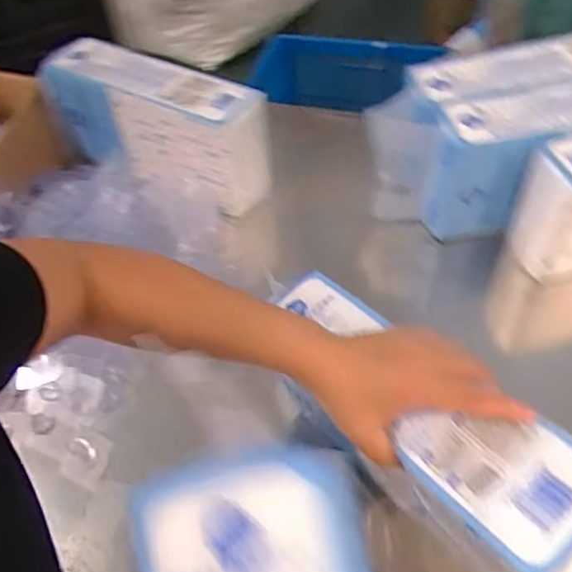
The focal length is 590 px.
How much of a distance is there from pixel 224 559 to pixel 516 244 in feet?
2.009

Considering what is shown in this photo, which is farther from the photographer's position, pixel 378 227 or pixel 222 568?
pixel 378 227

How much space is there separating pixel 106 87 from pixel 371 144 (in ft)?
1.136

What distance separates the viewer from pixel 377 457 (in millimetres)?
430

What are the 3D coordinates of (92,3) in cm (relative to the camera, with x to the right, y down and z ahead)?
(-33.6, -48.9, 102.0)

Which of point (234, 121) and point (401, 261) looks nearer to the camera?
point (234, 121)

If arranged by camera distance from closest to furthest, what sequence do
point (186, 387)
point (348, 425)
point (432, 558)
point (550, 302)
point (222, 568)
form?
point (222, 568) → point (348, 425) → point (432, 558) → point (186, 387) → point (550, 302)

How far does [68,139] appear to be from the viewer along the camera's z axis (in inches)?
34.71

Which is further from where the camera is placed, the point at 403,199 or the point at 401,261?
the point at 401,261

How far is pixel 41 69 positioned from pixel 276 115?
1.138 ft

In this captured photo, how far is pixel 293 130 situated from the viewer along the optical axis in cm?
96.1

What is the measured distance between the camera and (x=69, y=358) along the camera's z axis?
2.134 ft

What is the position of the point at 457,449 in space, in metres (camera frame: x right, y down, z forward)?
(0.116, 0.110, 0.399)

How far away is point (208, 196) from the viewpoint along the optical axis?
81.3 cm

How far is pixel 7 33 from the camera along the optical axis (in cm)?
117.0

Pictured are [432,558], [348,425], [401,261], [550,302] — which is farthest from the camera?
[401,261]

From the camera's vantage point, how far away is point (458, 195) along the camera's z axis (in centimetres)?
74.0

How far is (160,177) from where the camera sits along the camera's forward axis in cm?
82.7

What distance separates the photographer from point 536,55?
0.759 metres

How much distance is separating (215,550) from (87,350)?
44.4 cm

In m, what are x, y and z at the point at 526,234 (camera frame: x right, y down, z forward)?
(0.296, -0.064, 0.727)

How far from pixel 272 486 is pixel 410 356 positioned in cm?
17.6

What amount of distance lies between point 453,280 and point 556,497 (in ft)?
1.785
